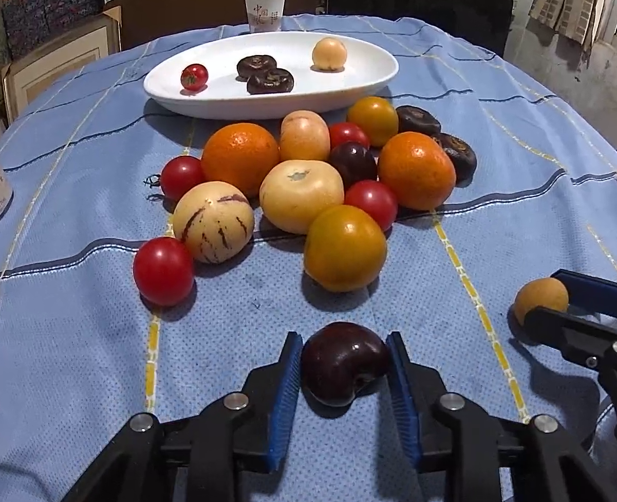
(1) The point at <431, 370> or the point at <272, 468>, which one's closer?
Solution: The point at <272, 468>.
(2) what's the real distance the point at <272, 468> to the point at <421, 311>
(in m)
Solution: Approx. 0.102 meters.
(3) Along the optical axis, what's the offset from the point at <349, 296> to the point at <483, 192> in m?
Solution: Approx. 0.052 meters.
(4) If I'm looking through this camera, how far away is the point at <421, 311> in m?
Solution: Approx. 0.140 meters.
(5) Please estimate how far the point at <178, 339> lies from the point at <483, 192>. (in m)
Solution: Approx. 0.211 meters.
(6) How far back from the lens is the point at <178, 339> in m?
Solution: Approx. 0.130 meters.
